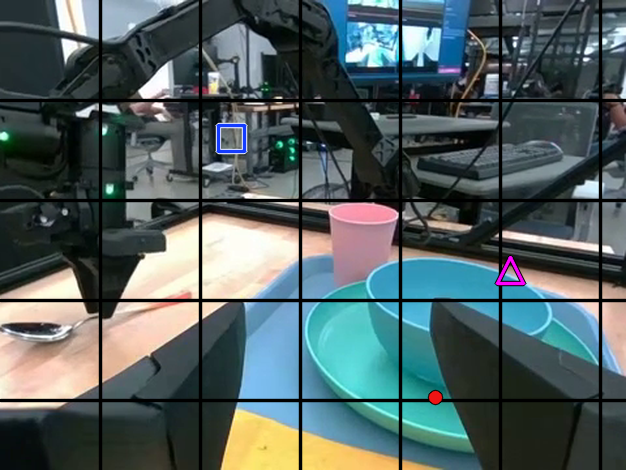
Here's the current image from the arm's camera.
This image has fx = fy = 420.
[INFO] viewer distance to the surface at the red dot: 34.9 cm
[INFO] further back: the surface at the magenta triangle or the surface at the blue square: The surface at the blue square
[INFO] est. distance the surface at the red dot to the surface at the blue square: 521.3 cm
